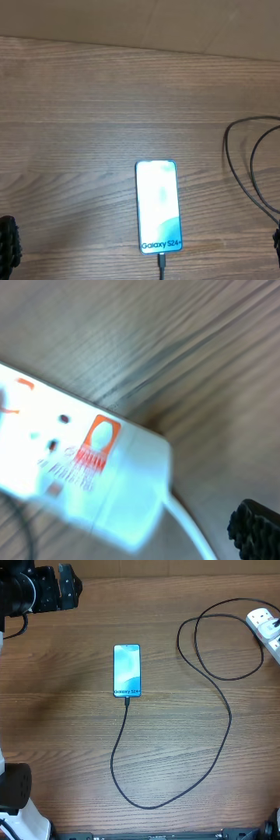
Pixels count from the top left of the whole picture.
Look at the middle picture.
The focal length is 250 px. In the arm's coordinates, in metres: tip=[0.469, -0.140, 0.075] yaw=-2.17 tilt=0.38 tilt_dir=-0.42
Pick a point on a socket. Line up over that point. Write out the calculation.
Socket: pixel (37, 448)
Going straight down, the gripper lands at: (122, 471)
Error right in the image: about -0.053 m
Error up in the image: about 0.014 m
Image right, in the arm's axes = (cos(yaw), sin(yaw)) = (cos(-2.17), sin(-2.17)) = (-0.564, -0.826)
Image up, in the arm's axes = (-sin(yaw), cos(yaw)) = (0.826, -0.564)
Move = error right * image right + error up * image up = -0.053 * (-0.564, -0.826) + 0.014 * (0.826, -0.564) = (0.041, 0.036) m
New position = tip + move = (0.469, -0.140) + (0.041, 0.036) = (0.510, -0.104) m
Distance to move = sqrt(0.041^2 + 0.036^2) = 0.055 m
Lined up to begin with (within 0.02 m)? 0.055 >= 0.02, so no
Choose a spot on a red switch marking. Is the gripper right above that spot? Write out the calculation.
Red switch marking: pixel (99, 442)
Going straight down, the gripper lands at: (122, 471)
Error right in the image: about -0.015 m
Error up in the image: about 0.017 m
Image right, in the arm's axes = (cos(yaw), sin(yaw)) = (cos(-2.17), sin(-2.17)) = (-0.564, -0.826)
Image up, in the arm's axes = (-sin(yaw), cos(yaw)) = (0.826, -0.564)
Move = error right * image right + error up * image up = -0.015 * (-0.564, -0.826) + 0.017 * (0.826, -0.564) = (0.023, 0.003) m
New position = tip + move = (0.469, -0.140) + (0.023, 0.003) = (0.492, -0.137) m
Distance to move = sqrt(0.023^2 + 0.003^2) = 0.023 m
Lined up (within 0.02 m)? 0.023 >= 0.02, so no
